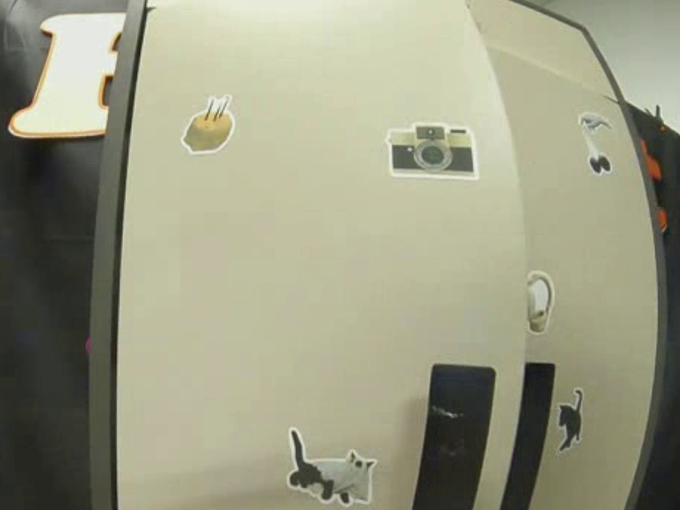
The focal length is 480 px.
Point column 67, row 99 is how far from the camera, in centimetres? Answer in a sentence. Point column 67, row 99 sits 62.6 cm from the camera.
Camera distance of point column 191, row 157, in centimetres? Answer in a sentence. The distance from the camera to point column 191, row 157 is 29.9 cm.
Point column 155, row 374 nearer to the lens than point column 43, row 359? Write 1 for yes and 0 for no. 1
